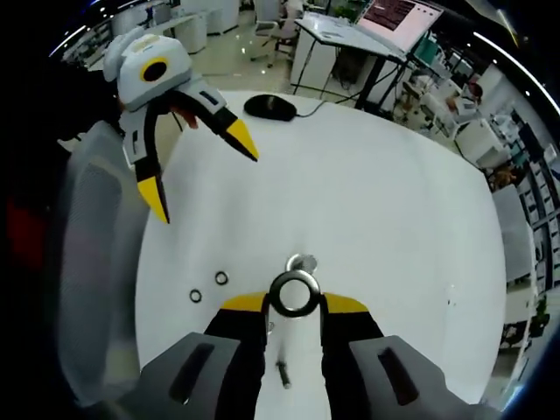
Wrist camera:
depth to the spot at x=273, y=237: 25.7 centimeters.
nearer the camera, the spot at x=182, y=186 or the spot at x=169, y=76: The spot at x=169, y=76.
Euclidean distance the spot at x=182, y=186 to the spot at x=197, y=280: 15.0 centimeters.
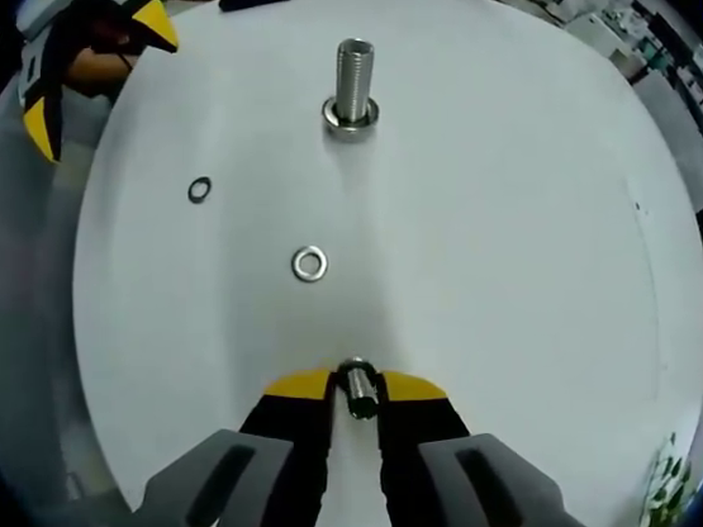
depth to the spot at x=530, y=219: 15.8 centimeters.
Euclidean distance the spot at x=124, y=180 to the spot at x=289, y=207: 14.8 centimeters.
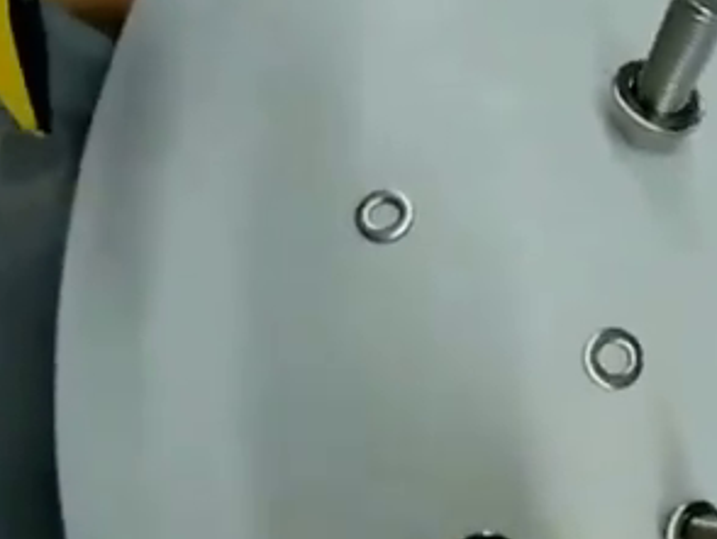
depth to the spot at x=627, y=381: 13.7 centimeters.
Euclidean distance the spot at x=208, y=228 to the spot at x=352, y=30: 10.7 centimeters.
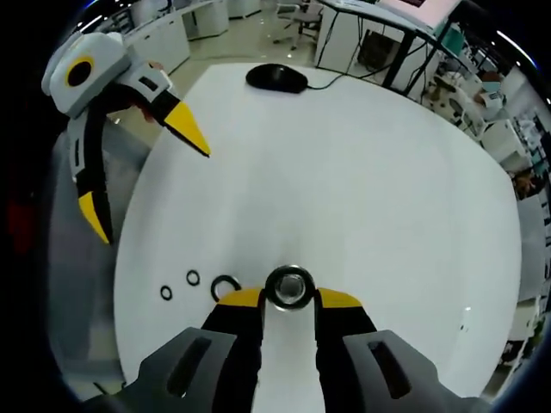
depth to the spot at x=246, y=121: 24.1 centimeters.
Euclidean distance the spot at x=246, y=121 to the spot at x=188, y=166: 10.5 centimeters.
